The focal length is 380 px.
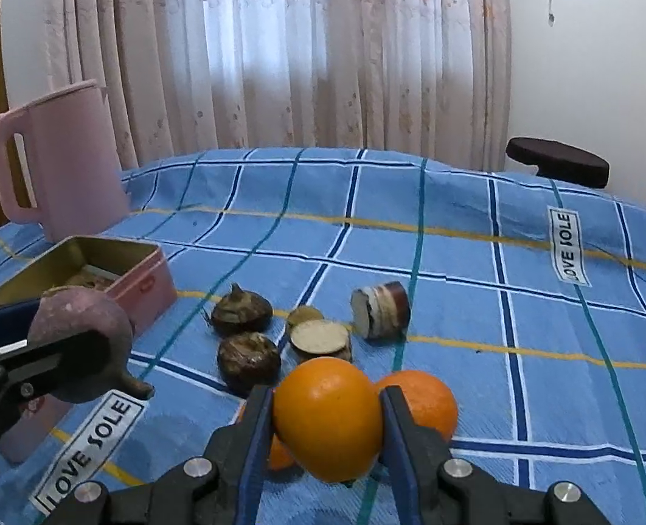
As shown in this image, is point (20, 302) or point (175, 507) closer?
point (175, 507)

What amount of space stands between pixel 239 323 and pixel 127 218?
341mm

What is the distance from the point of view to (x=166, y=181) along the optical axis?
507 mm

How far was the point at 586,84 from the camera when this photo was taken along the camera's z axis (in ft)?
5.54

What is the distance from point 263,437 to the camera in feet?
0.30

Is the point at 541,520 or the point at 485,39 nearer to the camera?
the point at 541,520

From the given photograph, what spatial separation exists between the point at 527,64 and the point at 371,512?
261.2 centimetres

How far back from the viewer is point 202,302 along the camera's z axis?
11.25 inches

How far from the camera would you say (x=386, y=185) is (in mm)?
397

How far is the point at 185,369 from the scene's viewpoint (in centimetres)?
22.1

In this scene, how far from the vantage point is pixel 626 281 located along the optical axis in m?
0.28

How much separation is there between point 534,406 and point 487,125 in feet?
7.52

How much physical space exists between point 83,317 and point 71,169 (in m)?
0.40

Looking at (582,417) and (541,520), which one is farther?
(582,417)

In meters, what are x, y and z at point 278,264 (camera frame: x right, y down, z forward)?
(-0.039, 0.002, 0.333)

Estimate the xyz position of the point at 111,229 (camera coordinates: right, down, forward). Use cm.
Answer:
(-28.5, -5.0, 44.7)

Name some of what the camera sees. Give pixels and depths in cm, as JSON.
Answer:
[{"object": "tin box", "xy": [101, 271], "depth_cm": 33.5}, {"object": "dark stool", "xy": [557, 167], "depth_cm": 161.0}, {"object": "pink jug", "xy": [61, 158], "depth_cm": 39.2}]

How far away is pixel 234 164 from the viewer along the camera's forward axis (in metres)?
0.47
